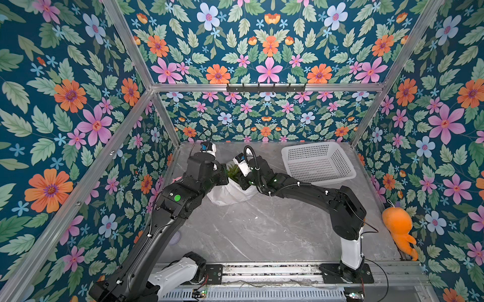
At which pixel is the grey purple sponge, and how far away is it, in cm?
(175, 238), 81.6 cm
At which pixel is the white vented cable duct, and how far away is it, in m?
(314, 294), 0.712 m
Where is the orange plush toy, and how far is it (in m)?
(397, 221), 0.822 m
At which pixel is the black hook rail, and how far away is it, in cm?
(290, 88), 93.1 cm
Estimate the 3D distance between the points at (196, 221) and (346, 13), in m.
1.103
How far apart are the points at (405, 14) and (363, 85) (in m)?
0.295
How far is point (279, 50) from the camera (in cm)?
82.5
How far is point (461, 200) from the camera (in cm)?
61.9
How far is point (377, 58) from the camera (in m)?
0.855
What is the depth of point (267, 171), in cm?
67.4
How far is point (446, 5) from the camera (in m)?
0.668
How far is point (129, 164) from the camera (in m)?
0.822
